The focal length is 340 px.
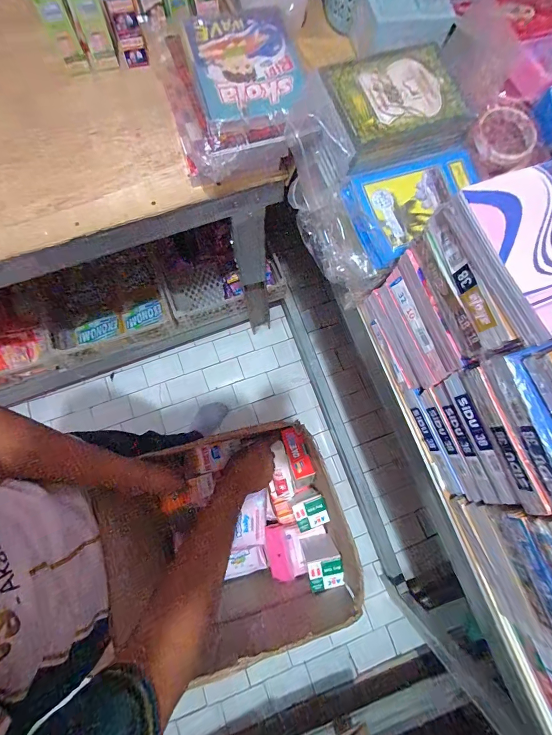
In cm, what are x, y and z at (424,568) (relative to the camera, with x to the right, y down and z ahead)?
(50.0, 67.7, 113.7)

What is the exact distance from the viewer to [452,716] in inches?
33.18

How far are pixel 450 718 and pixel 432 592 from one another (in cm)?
28.4

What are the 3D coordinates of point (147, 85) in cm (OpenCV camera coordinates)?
(-24.7, -54.3, 65.0)

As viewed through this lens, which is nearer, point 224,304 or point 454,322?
point 454,322

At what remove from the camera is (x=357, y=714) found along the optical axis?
0.945 m

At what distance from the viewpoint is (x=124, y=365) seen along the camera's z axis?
1.275 meters

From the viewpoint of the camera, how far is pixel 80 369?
118.3 centimetres

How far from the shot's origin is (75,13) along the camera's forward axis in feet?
1.894

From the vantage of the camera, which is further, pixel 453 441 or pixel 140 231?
pixel 140 231

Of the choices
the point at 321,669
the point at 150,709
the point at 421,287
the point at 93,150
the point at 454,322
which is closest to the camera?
the point at 150,709

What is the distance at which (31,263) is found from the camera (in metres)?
0.595

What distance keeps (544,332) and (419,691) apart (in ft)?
3.737

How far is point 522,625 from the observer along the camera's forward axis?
43.8 centimetres

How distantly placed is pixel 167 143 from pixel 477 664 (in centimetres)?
143.1

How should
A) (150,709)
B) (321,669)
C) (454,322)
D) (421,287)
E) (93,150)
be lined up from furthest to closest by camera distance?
1. (321,669)
2. (93,150)
3. (421,287)
4. (454,322)
5. (150,709)

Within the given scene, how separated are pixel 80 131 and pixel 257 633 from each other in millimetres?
948

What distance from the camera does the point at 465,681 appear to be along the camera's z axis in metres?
0.881

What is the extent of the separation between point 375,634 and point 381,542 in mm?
279

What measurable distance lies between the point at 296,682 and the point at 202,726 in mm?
314

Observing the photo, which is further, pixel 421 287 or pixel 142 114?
pixel 142 114

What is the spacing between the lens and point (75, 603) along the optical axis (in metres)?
0.383

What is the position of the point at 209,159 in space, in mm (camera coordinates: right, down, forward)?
(-99, -311, 504)
